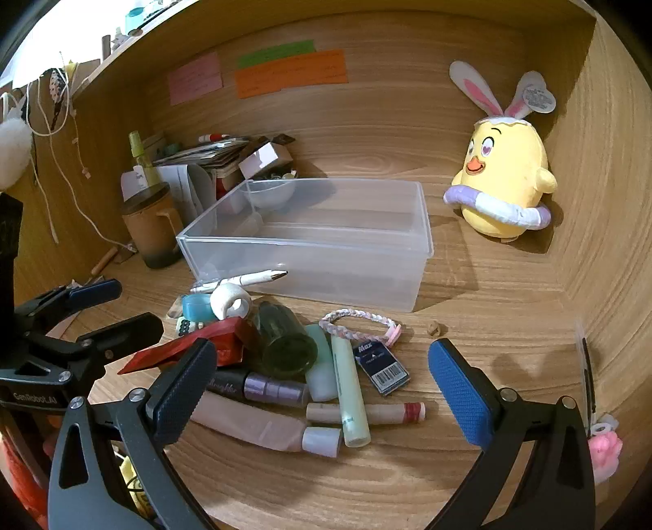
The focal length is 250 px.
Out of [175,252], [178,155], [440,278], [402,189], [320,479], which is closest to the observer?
[320,479]

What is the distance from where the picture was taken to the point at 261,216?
0.393m

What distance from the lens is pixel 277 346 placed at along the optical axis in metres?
0.169

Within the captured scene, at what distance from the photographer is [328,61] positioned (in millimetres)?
309

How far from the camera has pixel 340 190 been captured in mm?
330

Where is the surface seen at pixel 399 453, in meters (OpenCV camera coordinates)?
(0.053, 0.125, 0.133)

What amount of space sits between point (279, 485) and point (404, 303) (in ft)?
0.614

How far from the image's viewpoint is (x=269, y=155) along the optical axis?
1.237 ft

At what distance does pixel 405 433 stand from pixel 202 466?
15.3 centimetres

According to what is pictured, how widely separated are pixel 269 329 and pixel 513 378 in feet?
0.689

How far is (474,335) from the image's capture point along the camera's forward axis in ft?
0.648

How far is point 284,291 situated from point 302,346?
94mm

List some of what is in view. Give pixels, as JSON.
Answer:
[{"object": "clear rectangular plastic bin", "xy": [309, 252]}]

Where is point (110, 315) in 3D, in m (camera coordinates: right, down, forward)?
(-0.311, 0.066, 0.270)

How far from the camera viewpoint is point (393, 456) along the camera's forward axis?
0.133 m

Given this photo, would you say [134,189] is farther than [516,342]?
Yes

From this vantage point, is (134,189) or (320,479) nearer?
(320,479)

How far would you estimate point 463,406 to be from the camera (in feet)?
0.231
